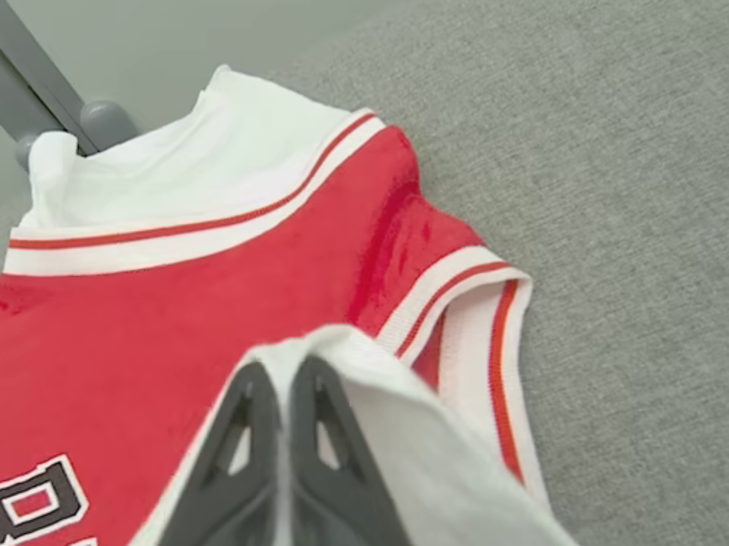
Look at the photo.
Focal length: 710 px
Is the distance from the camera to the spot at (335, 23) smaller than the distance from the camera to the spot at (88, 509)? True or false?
false
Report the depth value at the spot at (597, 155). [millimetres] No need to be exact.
229
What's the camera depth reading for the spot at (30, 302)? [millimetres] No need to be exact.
258
